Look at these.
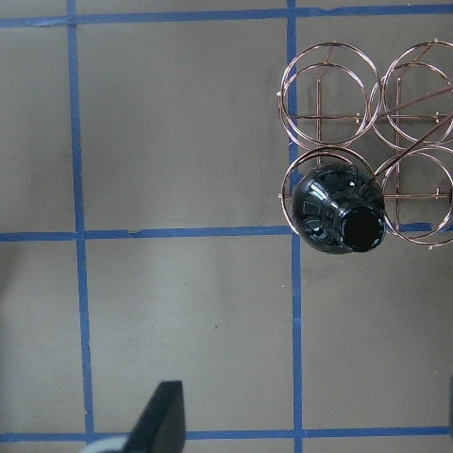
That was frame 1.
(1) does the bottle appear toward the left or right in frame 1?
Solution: right
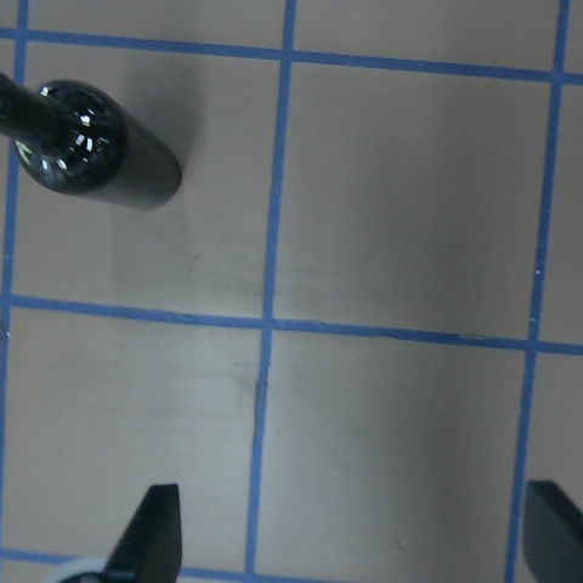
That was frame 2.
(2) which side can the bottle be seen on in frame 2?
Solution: left
